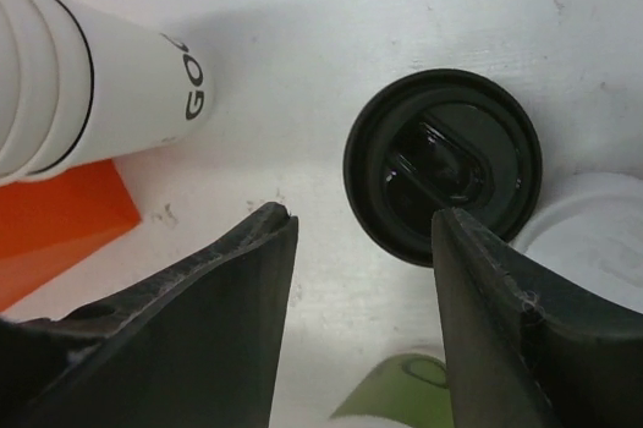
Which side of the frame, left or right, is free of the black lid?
left
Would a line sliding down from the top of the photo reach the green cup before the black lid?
no
